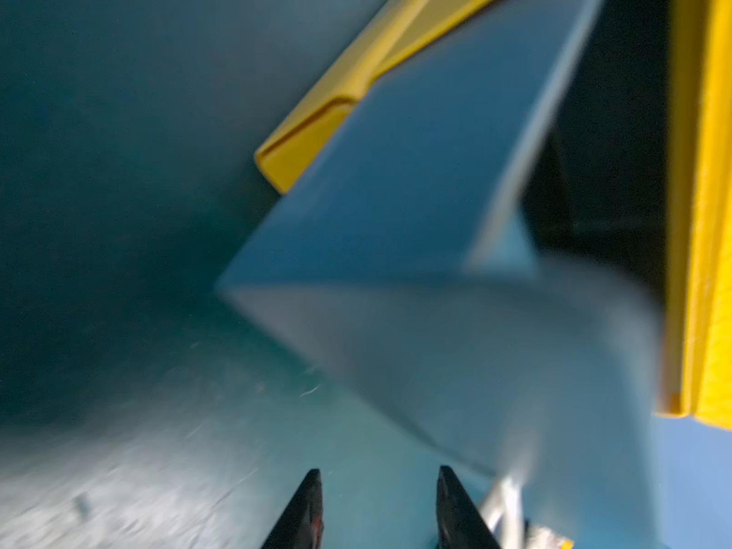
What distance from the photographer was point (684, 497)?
1.448ft

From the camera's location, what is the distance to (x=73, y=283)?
0.355ft

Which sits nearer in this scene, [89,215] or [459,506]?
[459,506]

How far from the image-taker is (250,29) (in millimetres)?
146

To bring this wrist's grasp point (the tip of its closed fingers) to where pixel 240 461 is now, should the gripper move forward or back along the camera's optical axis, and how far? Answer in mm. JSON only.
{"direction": "forward", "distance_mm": 51}

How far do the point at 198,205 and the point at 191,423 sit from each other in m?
0.085

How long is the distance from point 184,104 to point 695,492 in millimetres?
764

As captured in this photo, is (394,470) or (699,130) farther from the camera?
(394,470)

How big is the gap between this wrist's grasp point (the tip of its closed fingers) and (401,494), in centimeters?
16.4

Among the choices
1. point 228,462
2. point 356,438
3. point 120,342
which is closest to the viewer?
point 120,342

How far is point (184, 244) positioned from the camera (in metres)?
0.129

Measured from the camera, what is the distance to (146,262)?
12.1cm

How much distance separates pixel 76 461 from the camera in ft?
0.353

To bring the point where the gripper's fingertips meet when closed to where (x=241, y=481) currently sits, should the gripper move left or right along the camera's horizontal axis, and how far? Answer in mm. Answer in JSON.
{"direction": "left", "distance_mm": 63}

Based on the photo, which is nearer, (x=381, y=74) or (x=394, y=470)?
(x=381, y=74)

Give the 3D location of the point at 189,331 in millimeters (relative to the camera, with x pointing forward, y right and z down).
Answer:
(130, -72, 23)

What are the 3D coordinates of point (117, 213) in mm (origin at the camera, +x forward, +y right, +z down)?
(116, -88, -20)

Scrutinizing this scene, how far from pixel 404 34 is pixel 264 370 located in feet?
0.460

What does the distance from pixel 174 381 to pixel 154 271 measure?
4.2 cm

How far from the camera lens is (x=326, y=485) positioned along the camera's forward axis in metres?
0.176

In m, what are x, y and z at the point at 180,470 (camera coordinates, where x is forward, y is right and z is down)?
(0.128, -0.076, 0.076)

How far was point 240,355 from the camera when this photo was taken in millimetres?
143

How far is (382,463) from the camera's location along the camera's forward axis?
20.6cm

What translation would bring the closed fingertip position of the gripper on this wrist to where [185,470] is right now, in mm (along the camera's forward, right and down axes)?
(36, -80, 22)

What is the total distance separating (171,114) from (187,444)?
0.125 meters

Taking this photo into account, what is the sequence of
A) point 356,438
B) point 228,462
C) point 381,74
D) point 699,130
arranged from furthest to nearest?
1. point 356,438
2. point 228,462
3. point 381,74
4. point 699,130

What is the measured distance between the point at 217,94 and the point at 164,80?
19mm
